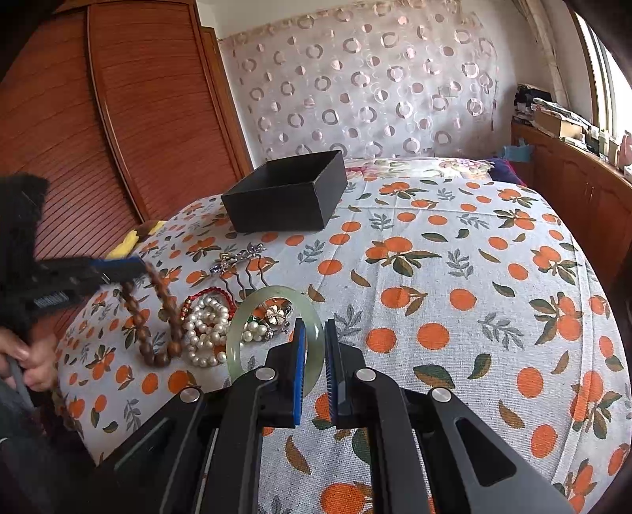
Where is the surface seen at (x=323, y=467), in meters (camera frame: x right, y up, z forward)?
(0.005, -0.103, 0.093)

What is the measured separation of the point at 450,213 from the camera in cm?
23.8

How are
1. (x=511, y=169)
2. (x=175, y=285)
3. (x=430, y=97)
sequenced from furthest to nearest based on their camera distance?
(x=430, y=97) → (x=511, y=169) → (x=175, y=285)

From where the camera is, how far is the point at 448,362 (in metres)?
0.121

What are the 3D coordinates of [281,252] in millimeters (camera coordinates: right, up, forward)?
(-35, 14, 251)

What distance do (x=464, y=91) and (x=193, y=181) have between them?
2046mm

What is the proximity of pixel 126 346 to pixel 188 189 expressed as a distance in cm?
105.0

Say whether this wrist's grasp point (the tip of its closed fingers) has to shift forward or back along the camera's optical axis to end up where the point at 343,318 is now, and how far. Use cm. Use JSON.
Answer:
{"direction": "forward", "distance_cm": 4.0}

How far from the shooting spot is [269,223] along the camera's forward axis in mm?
283

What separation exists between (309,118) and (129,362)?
2214 millimetres

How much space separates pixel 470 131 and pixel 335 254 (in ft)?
6.820

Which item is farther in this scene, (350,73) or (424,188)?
(350,73)

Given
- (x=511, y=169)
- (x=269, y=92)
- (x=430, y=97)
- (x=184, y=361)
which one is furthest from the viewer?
(x=269, y=92)

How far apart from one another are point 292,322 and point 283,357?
8.6 centimetres

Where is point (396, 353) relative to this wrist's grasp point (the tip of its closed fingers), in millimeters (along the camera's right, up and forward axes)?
(49, -17, 8)

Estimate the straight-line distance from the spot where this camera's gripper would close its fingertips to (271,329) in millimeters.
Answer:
53

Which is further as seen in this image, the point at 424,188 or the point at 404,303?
the point at 424,188

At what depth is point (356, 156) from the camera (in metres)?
2.003

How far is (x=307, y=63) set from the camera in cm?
152.6

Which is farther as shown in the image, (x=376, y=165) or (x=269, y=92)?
(x=269, y=92)

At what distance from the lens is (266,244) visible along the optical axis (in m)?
0.271

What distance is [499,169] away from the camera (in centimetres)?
91.0

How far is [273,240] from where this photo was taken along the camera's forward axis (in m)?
0.273

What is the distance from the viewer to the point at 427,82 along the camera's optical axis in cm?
135.6

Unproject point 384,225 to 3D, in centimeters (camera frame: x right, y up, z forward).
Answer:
(7.4, 4.3, 24.8)

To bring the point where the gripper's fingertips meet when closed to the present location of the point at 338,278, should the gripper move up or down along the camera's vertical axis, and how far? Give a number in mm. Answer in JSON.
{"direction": "up", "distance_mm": 27}

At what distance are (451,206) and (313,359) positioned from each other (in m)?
0.239
